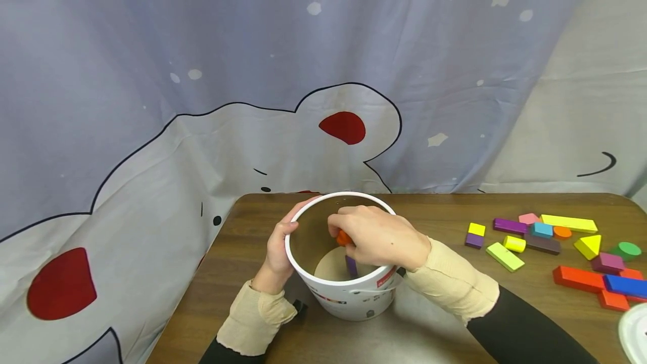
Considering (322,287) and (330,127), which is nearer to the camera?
(322,287)

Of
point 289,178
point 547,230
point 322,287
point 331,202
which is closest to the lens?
point 322,287

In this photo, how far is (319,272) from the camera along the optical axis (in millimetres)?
558

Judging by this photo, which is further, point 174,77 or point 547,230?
point 547,230

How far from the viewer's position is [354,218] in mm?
338

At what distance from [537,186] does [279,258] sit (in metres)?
0.638

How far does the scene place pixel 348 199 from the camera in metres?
0.446

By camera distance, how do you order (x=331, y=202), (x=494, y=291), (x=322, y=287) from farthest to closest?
(x=331, y=202), (x=322, y=287), (x=494, y=291)

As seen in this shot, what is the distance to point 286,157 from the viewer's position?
646 millimetres

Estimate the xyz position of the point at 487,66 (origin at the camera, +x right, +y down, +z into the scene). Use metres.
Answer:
(0.266, -0.213, 0.408)

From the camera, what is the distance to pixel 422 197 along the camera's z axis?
671 millimetres

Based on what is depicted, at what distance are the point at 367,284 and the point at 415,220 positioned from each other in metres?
0.326

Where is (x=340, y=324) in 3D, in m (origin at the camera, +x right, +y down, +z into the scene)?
(0.027, 0.297, 0.470)

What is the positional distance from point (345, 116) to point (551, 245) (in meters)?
0.511

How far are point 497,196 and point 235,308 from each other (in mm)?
659

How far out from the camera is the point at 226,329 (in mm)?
375

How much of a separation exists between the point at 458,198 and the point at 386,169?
0.218 metres

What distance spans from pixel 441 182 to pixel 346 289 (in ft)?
1.444

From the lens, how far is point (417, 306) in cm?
47.2

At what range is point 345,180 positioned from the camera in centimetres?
67.6

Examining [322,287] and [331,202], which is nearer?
[322,287]

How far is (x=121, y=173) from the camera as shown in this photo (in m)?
0.465

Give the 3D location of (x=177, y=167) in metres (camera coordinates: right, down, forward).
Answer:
(-0.333, -0.038, 0.555)
